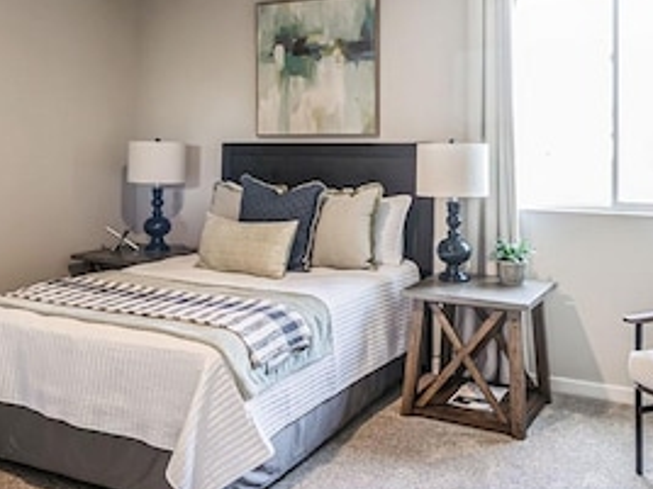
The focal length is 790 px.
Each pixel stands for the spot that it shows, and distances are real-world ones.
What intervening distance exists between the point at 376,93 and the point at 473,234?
962 millimetres

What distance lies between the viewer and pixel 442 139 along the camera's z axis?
13.9ft

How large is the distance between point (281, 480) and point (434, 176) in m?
1.60

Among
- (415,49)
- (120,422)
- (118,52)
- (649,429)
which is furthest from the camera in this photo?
(118,52)

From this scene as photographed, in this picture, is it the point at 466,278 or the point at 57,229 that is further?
the point at 57,229

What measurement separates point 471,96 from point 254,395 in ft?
6.79

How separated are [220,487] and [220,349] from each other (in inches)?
17.6

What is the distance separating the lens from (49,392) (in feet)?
9.62

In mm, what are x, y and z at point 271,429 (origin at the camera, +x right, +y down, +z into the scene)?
(-198, 672, 2912)

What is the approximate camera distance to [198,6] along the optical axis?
4.99 metres

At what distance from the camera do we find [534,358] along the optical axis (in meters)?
3.95

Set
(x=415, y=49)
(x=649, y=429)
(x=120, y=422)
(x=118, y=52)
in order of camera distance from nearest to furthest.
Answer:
(x=120, y=422) < (x=649, y=429) < (x=415, y=49) < (x=118, y=52)

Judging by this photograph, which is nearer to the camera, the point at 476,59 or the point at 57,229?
the point at 476,59

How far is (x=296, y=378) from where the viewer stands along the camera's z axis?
307 cm

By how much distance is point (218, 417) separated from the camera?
8.60 ft

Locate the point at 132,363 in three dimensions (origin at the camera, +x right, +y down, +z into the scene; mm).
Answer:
(-664, 409, 2753)

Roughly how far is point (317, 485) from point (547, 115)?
7.35 ft

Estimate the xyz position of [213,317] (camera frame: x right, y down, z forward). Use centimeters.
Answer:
(-41, 27, 293)

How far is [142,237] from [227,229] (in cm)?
144

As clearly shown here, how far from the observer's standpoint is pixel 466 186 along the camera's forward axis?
12.3 feet

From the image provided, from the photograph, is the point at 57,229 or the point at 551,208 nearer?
the point at 551,208

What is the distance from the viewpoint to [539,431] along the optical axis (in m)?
3.53

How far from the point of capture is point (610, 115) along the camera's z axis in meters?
3.91
